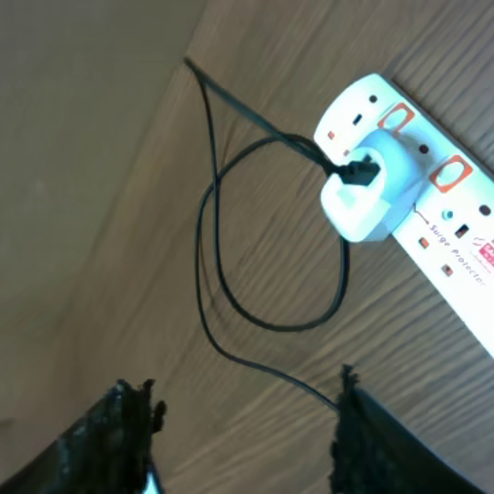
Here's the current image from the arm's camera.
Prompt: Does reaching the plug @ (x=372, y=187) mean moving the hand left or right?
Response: Easy: right.

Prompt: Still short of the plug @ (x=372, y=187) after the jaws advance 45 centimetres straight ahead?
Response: Nope.

